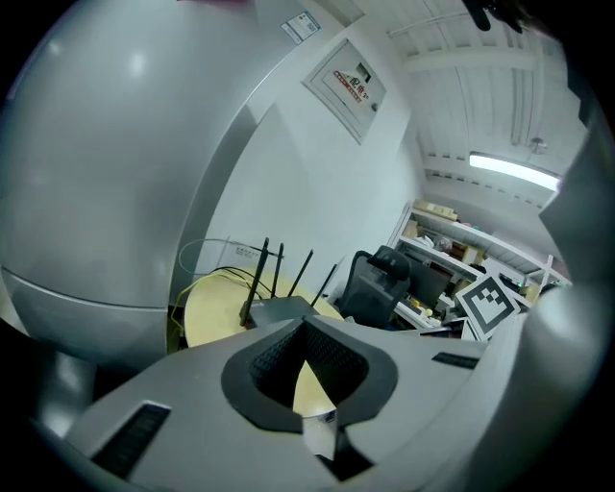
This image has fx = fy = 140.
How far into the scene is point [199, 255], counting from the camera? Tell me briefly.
In camera coordinates, point [199, 255] has a depth of 56 cm.
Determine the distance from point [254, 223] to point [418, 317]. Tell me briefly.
Measured in 3D, the distance from point [254, 223] to point [418, 317] is 158 cm.
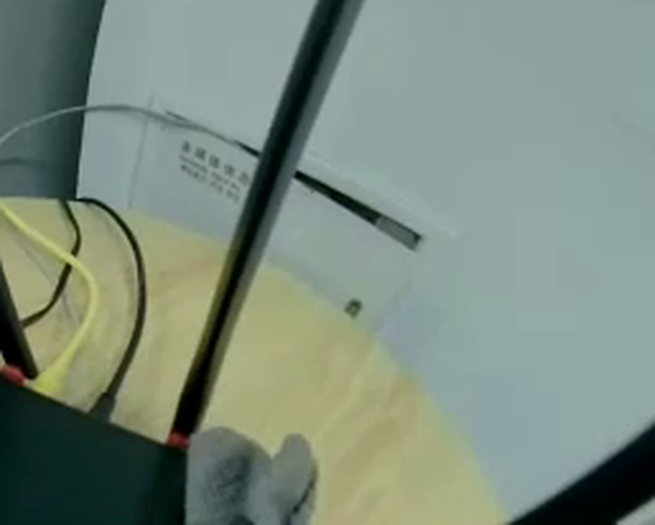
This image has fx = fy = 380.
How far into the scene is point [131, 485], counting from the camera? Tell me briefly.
In camera coordinates, point [131, 485] has a depth of 11 cm.
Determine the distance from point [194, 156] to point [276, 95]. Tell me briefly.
Measured in 3D, the distance from point [194, 156] to point [276, 95] is 11 cm.
